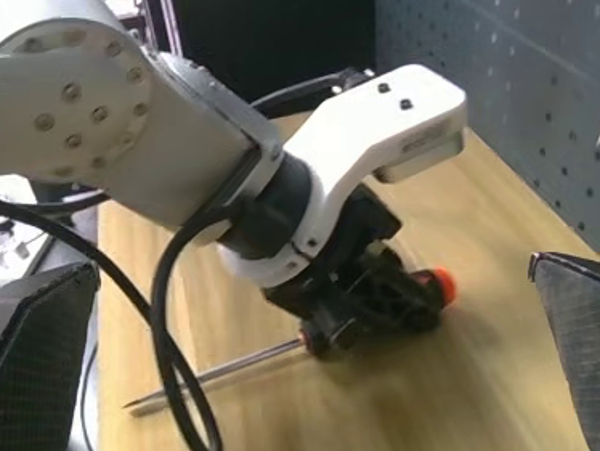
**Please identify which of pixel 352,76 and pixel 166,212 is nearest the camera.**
Pixel 166,212, by the look of it.

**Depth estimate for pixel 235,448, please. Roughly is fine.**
Depth: 29 centimetres.

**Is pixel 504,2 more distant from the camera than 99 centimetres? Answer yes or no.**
No.

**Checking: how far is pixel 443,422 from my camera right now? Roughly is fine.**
Roughly 29 centimetres.

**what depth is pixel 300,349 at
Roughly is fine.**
Roughly 33 centimetres from the viewpoint.

